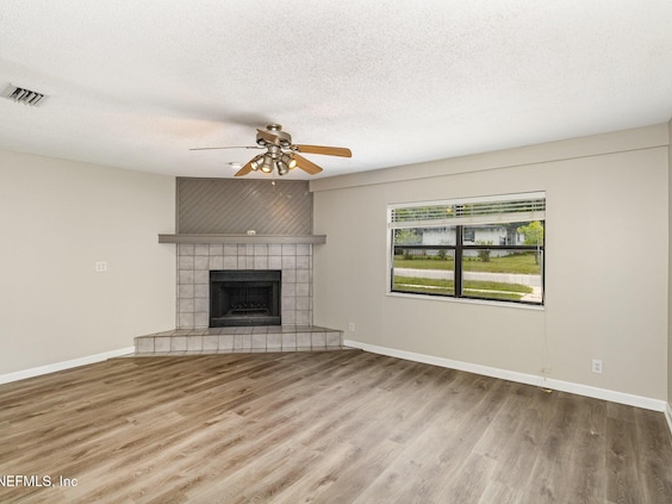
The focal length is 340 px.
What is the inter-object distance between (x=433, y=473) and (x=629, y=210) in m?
2.78

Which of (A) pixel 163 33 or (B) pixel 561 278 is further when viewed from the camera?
(B) pixel 561 278

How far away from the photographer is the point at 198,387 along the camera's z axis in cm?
344

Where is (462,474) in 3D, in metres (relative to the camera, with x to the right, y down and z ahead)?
(0.78, 1.38, 2.14)

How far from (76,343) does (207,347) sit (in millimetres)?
1493

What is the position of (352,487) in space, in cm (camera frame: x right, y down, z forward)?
(9, 137, 200)

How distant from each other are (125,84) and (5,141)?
2143mm

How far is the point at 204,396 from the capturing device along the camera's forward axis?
324cm

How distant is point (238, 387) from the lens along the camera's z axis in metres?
3.45

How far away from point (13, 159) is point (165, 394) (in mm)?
2958

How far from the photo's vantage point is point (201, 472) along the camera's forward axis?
2.11 m

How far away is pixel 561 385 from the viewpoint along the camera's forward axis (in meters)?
3.38

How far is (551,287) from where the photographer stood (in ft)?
11.3

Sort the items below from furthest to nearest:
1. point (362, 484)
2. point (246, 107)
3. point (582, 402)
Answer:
point (582, 402) > point (246, 107) > point (362, 484)

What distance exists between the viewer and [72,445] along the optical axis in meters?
2.39

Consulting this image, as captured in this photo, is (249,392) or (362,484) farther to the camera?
(249,392)

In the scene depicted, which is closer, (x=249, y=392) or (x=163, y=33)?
(x=163, y=33)

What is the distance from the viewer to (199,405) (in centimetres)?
304

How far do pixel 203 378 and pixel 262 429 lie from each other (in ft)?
4.49

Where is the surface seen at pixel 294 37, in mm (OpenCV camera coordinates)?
(-204, -1057, 1694)

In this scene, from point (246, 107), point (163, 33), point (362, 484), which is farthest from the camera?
point (246, 107)

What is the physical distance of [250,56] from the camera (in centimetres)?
186

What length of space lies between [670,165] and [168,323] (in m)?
5.80
